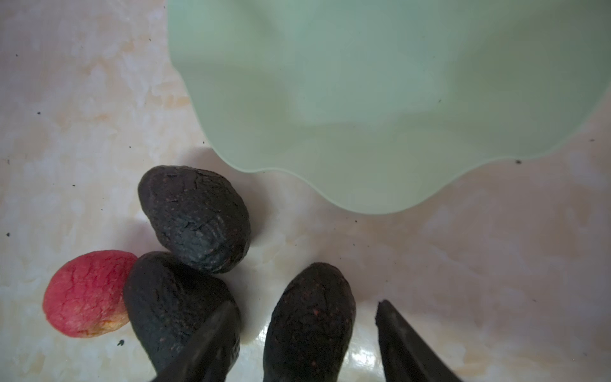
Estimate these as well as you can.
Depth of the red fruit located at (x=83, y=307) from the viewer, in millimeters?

Approximately 133 millimeters

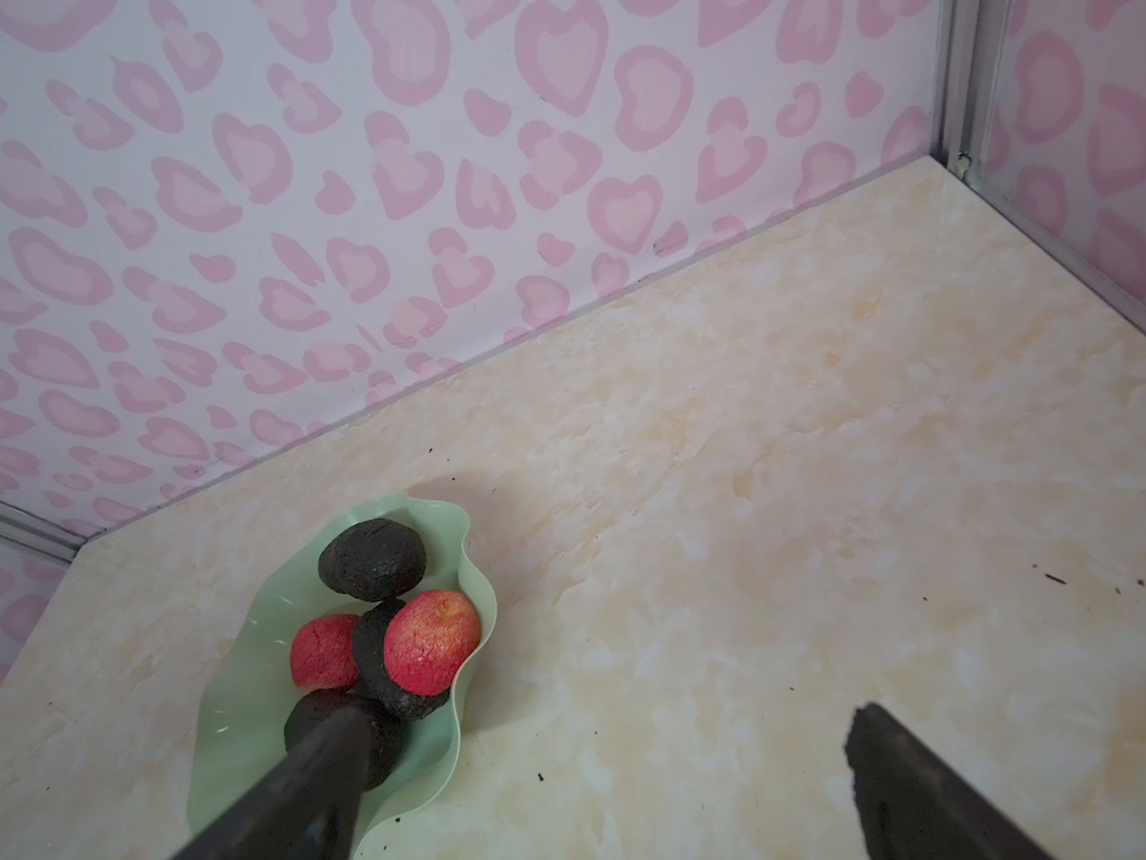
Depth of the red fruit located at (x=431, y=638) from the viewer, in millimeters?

Approximately 292 millimeters

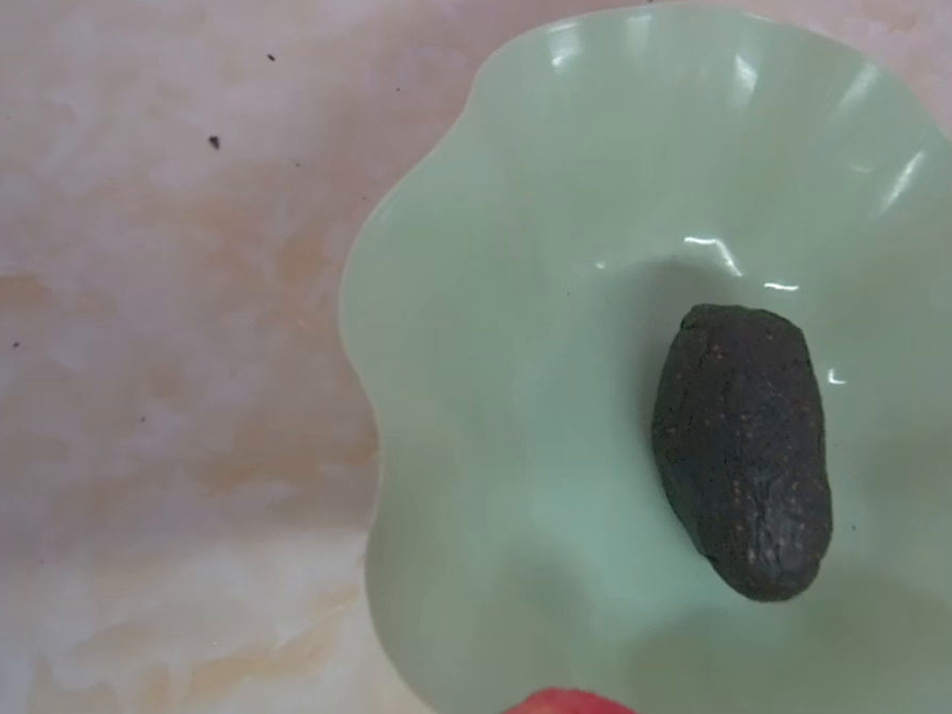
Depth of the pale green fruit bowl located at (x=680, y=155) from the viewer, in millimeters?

Approximately 232 millimeters

